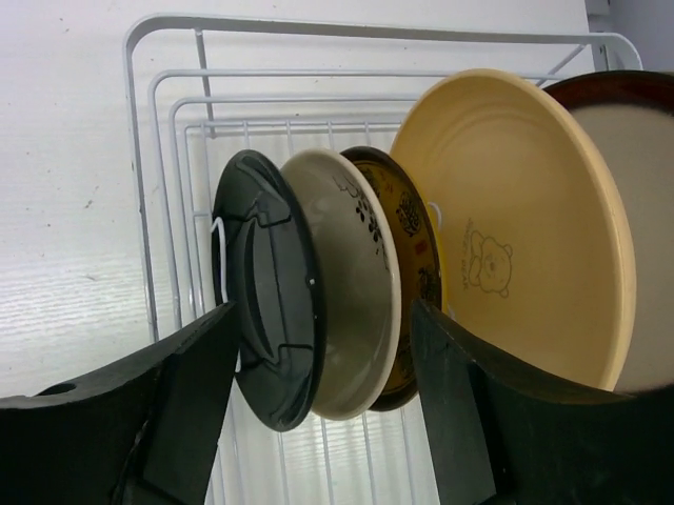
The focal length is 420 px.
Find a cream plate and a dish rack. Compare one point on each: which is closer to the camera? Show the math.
Cream plate: pixel (352, 236), depth ≈ 21.0 cm
Dish rack: pixel (277, 88), depth ≈ 32.9 cm
Compare the depths: 21.0 < 32.9
Closer to the camera: cream plate
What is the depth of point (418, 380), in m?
0.135
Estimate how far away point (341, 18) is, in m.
0.350
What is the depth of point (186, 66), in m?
0.311
